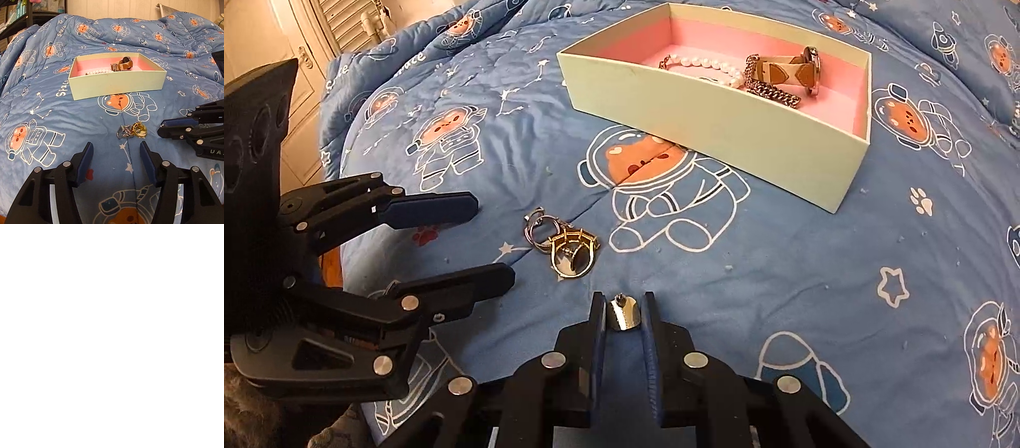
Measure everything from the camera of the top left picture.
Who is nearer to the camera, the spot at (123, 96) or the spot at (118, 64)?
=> the spot at (123, 96)
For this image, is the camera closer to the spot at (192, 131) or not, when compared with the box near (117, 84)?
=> yes
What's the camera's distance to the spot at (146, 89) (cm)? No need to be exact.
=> 21 cm
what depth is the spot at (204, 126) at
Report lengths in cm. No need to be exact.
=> 14 cm
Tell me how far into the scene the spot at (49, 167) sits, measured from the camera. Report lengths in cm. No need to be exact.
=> 10 cm
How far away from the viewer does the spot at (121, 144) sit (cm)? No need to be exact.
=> 13 cm
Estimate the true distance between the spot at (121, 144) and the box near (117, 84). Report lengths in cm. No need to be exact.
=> 11 cm
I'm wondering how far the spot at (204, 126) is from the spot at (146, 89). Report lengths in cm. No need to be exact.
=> 14 cm
